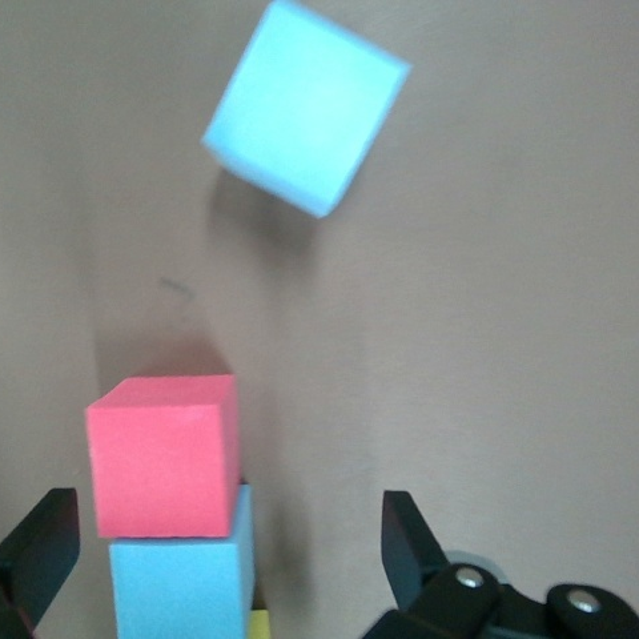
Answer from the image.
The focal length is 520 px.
After a quarter turn clockwise of the image, which of the light blue block seen at (185, 589) or the pink block seen at (161, 433) lies closer to the right edge? -> The pink block.
If pixels are streamed from the bottom row upward, does the pink block seen at (161, 433) arrive before the light blue block seen at (185, 589)? -> No.
